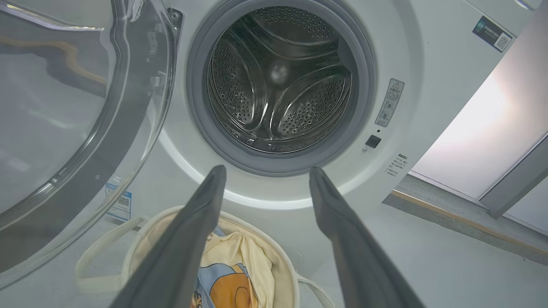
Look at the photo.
> distance camera the surface at <345, 182>
0.45 m
> distance camera the surface at <433, 16>
0.29 m
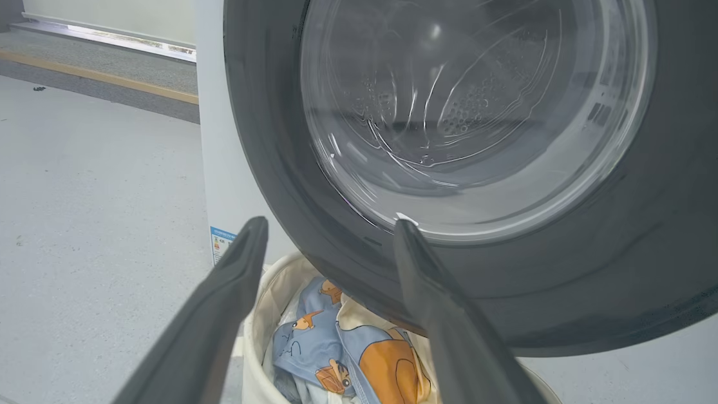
> distance camera the surface at <25, 11>
1.26 m
> distance camera the surface at <180, 142>
1.05 m
